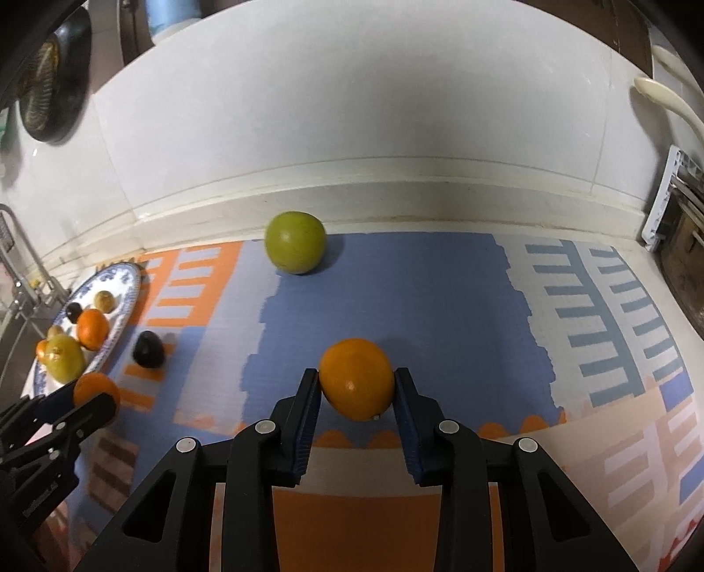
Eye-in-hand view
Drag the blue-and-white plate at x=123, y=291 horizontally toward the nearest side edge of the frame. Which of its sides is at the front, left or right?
left
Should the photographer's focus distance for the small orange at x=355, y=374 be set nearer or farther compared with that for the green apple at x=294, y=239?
nearer
